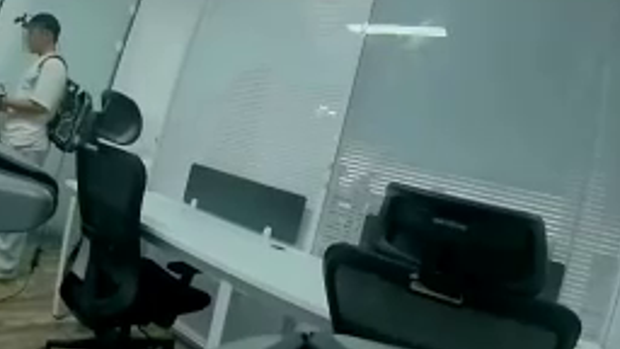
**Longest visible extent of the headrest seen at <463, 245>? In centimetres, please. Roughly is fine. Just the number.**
34

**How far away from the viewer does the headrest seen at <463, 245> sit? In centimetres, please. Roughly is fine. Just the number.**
59

